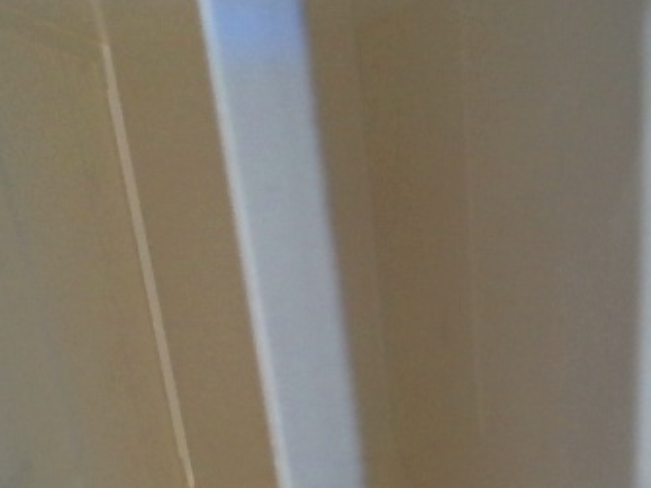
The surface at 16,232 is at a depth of 218 mm.
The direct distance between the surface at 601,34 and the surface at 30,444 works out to 162 mm.
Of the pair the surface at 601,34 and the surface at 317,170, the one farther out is the surface at 601,34.
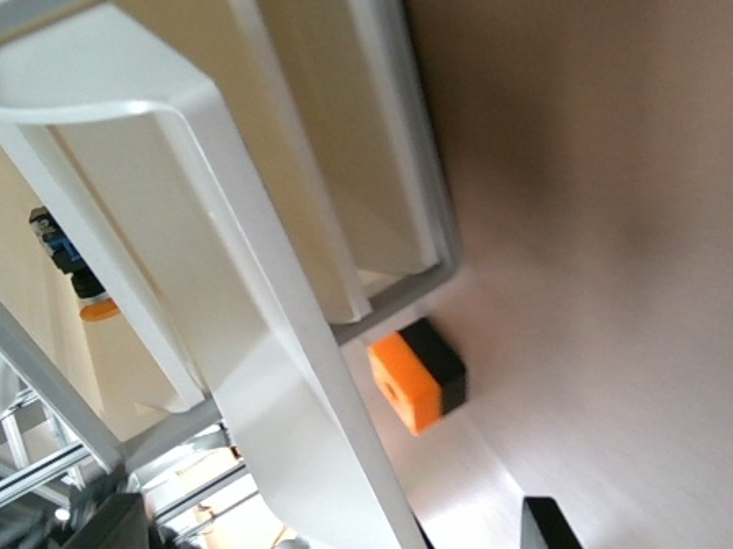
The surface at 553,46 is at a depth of 278 mm.
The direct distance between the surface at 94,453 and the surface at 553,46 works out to 358 mm.
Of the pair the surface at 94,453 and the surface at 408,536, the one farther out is the surface at 94,453.
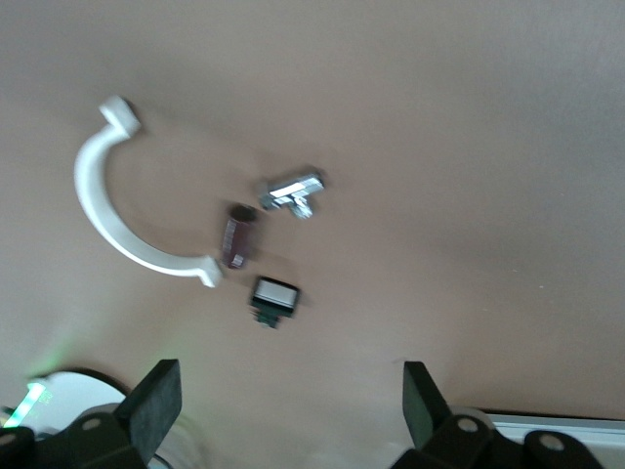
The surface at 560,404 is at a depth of 481 mm.
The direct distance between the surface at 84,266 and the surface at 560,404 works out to 617 mm.
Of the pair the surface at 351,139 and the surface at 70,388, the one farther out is the surface at 70,388.
